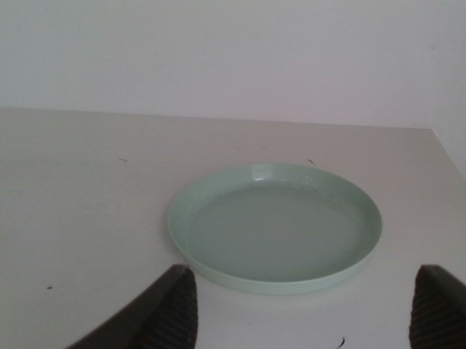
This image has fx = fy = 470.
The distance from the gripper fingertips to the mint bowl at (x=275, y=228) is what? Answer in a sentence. Measured at the fingertips, my distance to the mint bowl at (x=275, y=228) is 30.5 centimetres.
